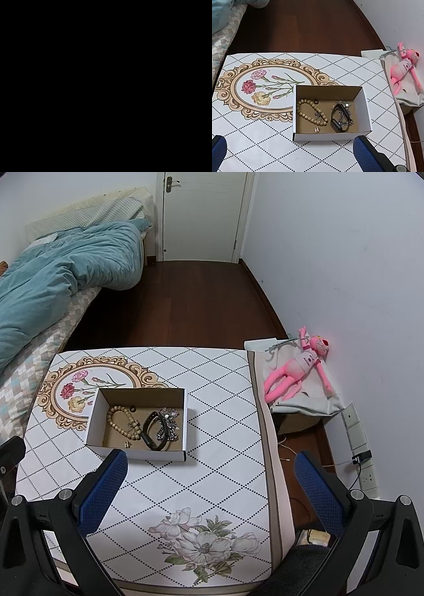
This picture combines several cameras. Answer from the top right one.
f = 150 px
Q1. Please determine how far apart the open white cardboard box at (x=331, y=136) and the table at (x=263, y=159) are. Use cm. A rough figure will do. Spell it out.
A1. Seventeen centimetres

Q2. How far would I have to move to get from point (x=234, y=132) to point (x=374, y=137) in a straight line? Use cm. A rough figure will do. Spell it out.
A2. Thirty-seven centimetres

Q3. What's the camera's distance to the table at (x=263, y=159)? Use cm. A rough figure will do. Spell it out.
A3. Thirty-one centimetres

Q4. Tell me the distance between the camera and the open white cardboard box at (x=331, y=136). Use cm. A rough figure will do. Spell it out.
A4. Thirty-three centimetres

